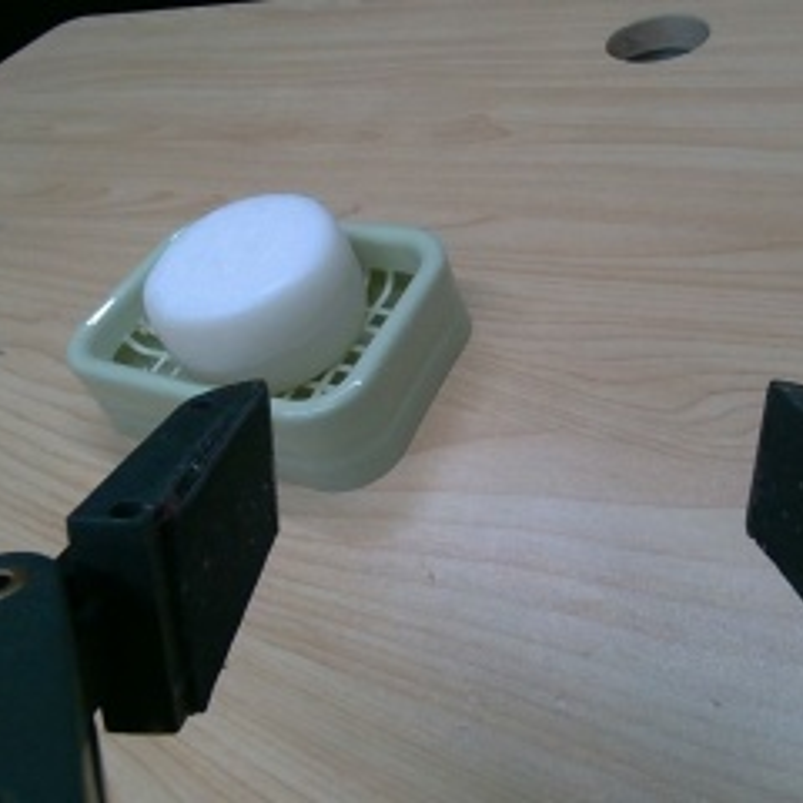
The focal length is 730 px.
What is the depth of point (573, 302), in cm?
24.6
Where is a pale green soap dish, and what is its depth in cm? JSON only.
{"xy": [349, 416], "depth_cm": 19.9}
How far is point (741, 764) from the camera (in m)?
0.147
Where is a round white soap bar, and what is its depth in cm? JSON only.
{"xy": [255, 282], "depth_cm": 20.7}
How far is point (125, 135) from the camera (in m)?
0.437
